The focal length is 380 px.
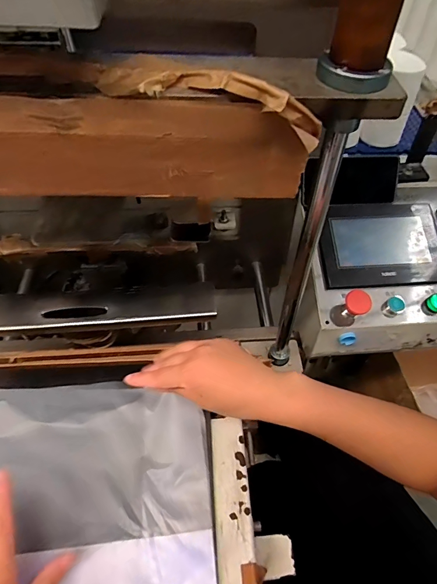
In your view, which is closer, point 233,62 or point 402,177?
point 233,62

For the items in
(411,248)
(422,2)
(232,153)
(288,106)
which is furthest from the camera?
(422,2)

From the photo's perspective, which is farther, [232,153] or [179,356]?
[179,356]

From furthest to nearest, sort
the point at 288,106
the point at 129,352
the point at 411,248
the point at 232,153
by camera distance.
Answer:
the point at 411,248 → the point at 129,352 → the point at 232,153 → the point at 288,106

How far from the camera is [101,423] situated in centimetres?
40.4

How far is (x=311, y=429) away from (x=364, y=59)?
0.304m

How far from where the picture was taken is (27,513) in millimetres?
353

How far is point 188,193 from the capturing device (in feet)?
1.047

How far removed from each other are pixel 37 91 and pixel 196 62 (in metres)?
0.113

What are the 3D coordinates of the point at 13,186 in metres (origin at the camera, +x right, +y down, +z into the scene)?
(-0.153, -0.077, 0.310)

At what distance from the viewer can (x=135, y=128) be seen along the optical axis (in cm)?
28.1

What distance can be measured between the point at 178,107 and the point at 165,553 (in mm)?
362

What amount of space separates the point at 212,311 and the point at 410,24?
1.026 meters

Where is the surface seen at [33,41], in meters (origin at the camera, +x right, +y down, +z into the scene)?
(-0.177, -0.238, 0.413)

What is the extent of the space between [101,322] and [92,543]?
26.6cm

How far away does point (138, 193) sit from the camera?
1.050 ft

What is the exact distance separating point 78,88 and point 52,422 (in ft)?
1.026

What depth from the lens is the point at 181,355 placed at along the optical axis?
14.71 inches

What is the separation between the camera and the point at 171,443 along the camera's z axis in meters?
0.378

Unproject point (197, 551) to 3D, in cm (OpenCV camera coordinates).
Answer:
(-1.9, 23.5, 32.5)

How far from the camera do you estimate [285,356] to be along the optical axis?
0.585 meters

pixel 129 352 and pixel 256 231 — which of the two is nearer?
pixel 129 352

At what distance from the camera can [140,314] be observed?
523 mm
